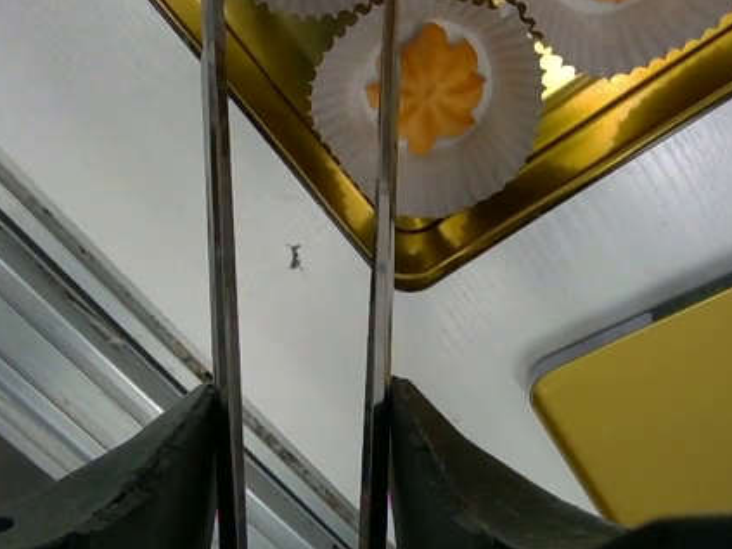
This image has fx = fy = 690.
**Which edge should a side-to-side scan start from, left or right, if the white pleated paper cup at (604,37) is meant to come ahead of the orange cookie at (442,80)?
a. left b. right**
b

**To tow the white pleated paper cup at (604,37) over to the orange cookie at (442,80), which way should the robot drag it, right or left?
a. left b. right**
a

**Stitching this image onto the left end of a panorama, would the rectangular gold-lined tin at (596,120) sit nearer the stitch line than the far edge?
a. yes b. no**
a

